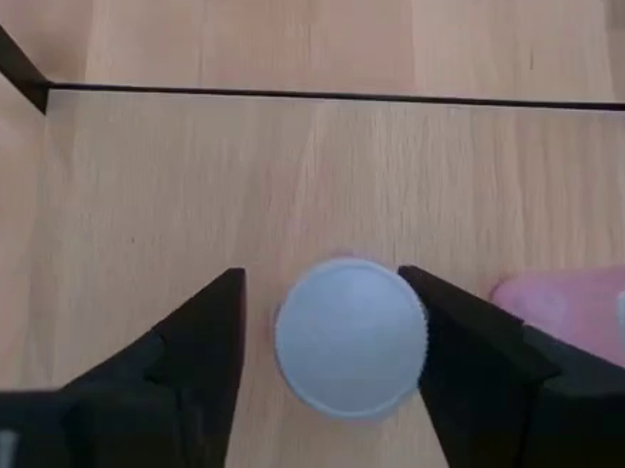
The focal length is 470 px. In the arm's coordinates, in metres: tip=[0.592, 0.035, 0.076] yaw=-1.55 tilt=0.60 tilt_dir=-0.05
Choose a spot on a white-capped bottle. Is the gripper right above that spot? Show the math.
White-capped bottle: pixel (349, 339)
Where the gripper would land: (327, 289)
Error right in the image: about 0.000 m
Error up in the image: about -0.011 m
Image right, in the arm's axes = (cos(yaw), sin(yaw)) = (cos(-1.55), sin(-1.55)) = (0.021, -1.000)
Image up, in the arm's axes = (-sin(yaw), cos(yaw)) = (1.000, 0.021)
Move = error right * image right + error up * image up = 0.000 * (0.021, -1.000) + (-0.011) * (1.000, 0.021) = (-0.011, 0.000) m
Target = tip + move = (0.592, 0.035) + (-0.011, 0.000) = (0.581, 0.035) m
Length of the move = sqrt((-0.011)^2 + 0.000^2) = 0.011 m
Lined up (within 0.02 m)? 0.011 < 0.02, so yes
